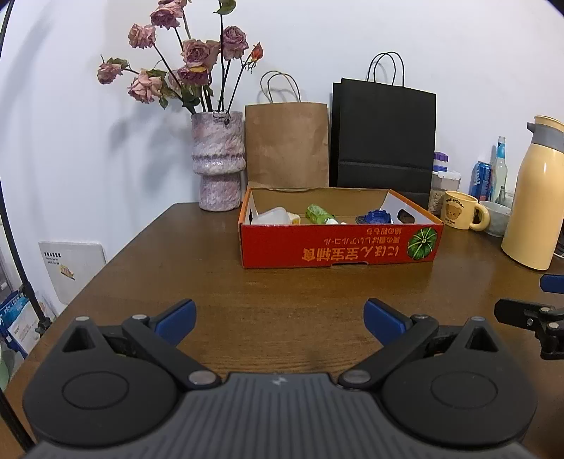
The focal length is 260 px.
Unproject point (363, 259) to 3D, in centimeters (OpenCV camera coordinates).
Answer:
(12.8, 3.6, 38.9)

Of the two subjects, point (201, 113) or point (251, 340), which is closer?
point (251, 340)

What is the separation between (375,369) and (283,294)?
10.72 inches

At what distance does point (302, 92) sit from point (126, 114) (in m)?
0.521

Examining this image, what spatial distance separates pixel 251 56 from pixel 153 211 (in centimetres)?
55.4

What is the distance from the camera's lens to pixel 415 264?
39.5 centimetres

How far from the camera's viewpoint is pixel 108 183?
2.344ft

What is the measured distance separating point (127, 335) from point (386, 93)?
64.9 centimetres

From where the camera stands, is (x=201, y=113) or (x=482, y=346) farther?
(x=201, y=113)

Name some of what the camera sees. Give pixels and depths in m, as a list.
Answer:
- red box [338, 247]: 0.376 m
- wooden table [247, 293]: 0.332 m

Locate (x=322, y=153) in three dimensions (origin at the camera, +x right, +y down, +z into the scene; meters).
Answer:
(0.101, -0.201, 0.617)

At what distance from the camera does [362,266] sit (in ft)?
1.294

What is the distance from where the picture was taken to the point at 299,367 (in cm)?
22.2

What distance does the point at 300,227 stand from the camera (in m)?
0.358

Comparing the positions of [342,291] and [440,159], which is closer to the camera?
[342,291]

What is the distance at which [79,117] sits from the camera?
24.35 inches

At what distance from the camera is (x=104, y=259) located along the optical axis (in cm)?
81.8

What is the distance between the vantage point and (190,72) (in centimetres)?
42.2
